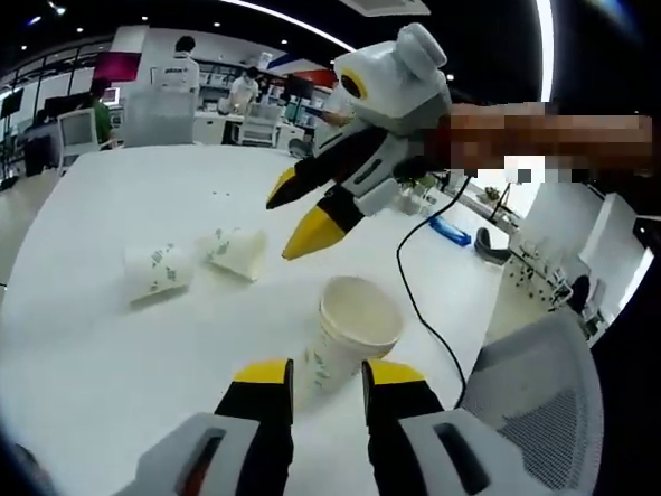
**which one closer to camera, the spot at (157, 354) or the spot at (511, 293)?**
The spot at (157, 354)

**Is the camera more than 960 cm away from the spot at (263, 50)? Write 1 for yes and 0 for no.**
0

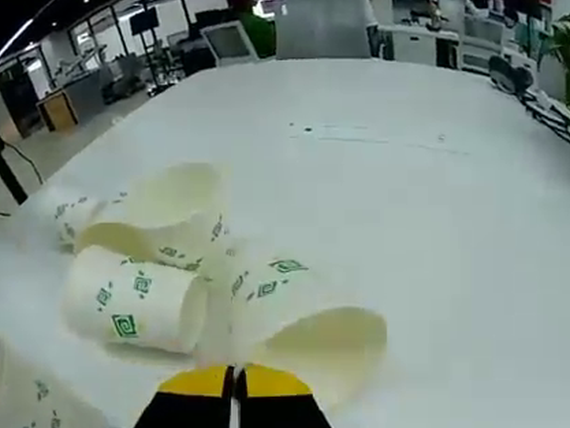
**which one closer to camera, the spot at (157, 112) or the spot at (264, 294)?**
The spot at (264, 294)

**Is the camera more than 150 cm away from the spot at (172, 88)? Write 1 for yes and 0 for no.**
0

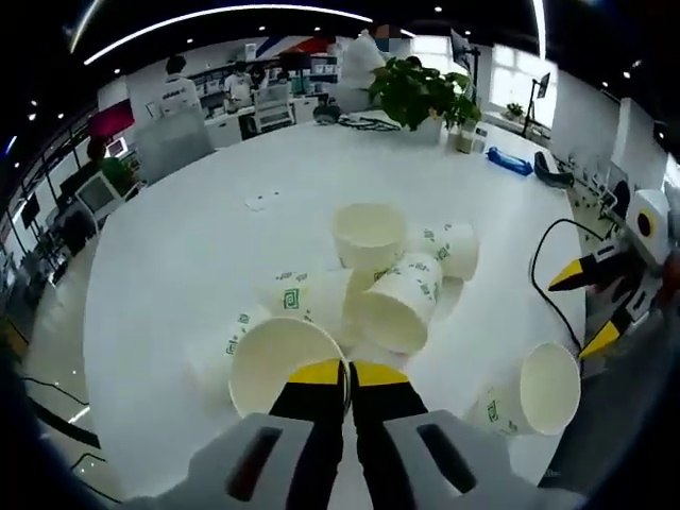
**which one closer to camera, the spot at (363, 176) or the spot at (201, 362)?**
The spot at (201, 362)

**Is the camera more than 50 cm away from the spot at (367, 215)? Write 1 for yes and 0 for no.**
0

